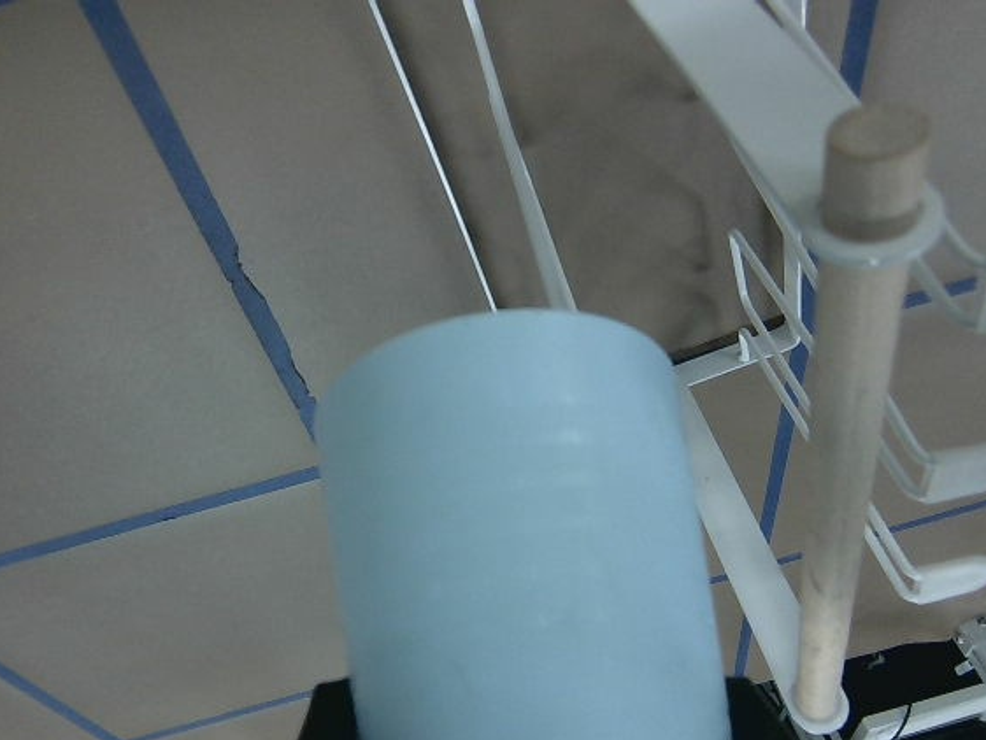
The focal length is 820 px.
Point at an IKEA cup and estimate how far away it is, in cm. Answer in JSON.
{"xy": [521, 577], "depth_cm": 12.0}
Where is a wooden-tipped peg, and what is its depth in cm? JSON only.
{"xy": [848, 404], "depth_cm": 14.8}
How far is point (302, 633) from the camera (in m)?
0.523
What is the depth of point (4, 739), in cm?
54.7
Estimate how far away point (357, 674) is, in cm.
13.3
